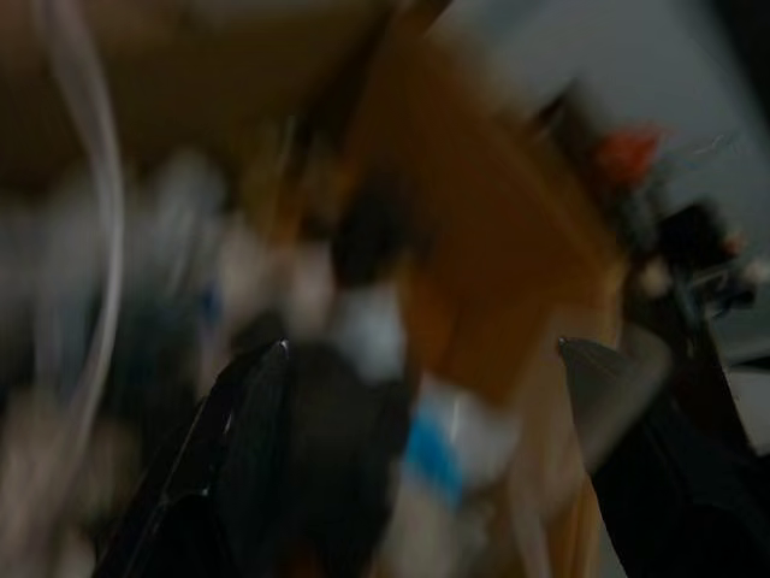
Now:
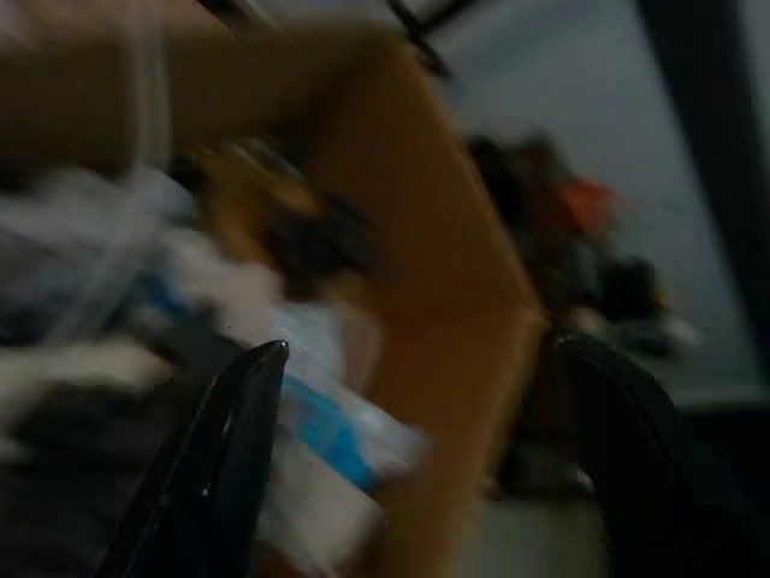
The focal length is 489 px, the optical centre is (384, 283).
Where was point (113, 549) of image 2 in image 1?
on the gripper
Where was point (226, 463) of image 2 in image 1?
on the gripper
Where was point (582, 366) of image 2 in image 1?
on the gripper
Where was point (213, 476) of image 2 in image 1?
on the gripper
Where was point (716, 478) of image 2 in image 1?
on the gripper
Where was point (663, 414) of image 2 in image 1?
on the gripper
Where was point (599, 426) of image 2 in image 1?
on the gripper
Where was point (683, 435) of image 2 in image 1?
on the gripper
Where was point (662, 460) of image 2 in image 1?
on the gripper
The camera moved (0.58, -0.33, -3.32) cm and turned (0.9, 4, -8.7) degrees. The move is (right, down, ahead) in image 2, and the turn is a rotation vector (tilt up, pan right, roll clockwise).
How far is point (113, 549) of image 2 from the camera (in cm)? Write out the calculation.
In image 1: it moves with the camera, so can't triangulate
Estimated depth ≈ 6.0 cm
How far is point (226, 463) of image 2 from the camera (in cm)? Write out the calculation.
In image 1: it moves with the camera, so can't triangulate
Estimated depth ≈ 7.4 cm
